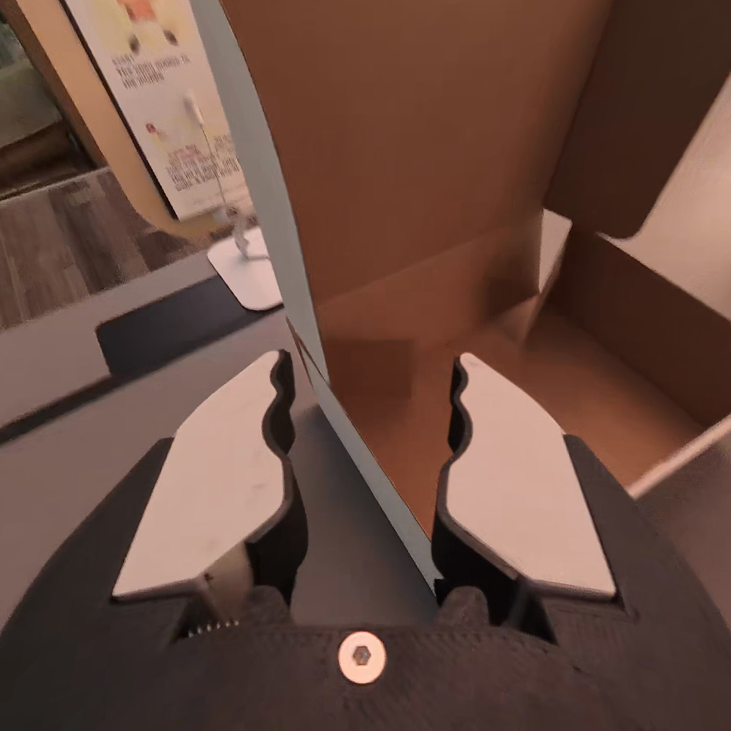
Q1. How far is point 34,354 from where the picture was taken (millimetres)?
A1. The range from the camera to point 34,354 is 478 mm.

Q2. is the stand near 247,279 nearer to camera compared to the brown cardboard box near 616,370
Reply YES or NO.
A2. NO

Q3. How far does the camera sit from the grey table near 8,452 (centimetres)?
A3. Relative to the camera, the grey table near 8,452 sits at a depth of 39.7 cm.

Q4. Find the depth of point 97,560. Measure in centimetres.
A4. From where the picture was taken, point 97,560 is about 6.5 cm away.

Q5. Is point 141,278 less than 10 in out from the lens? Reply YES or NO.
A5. NO

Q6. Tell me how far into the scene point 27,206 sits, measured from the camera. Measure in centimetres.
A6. Relative to the camera, point 27,206 sits at a depth of 214.4 cm.

